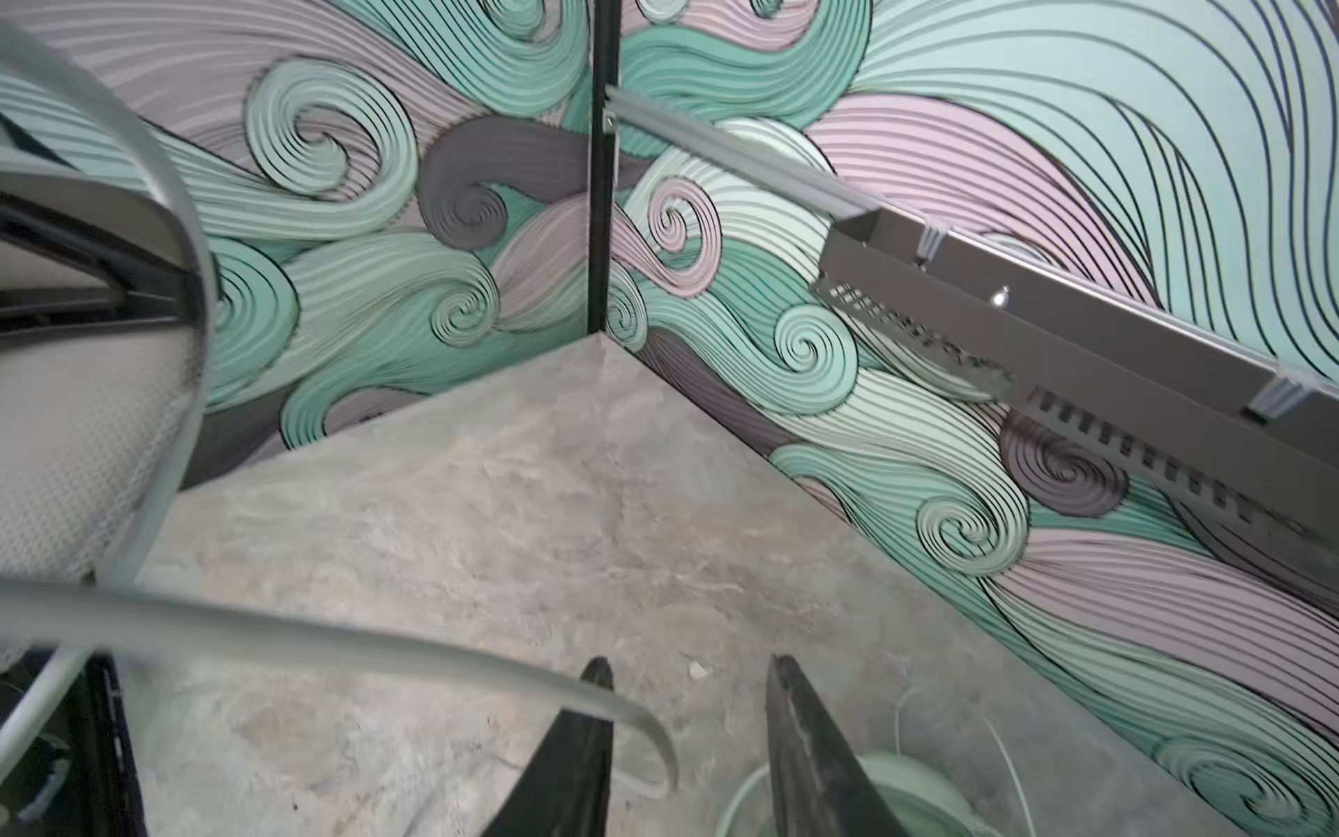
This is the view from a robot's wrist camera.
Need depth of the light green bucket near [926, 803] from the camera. 37.3 cm
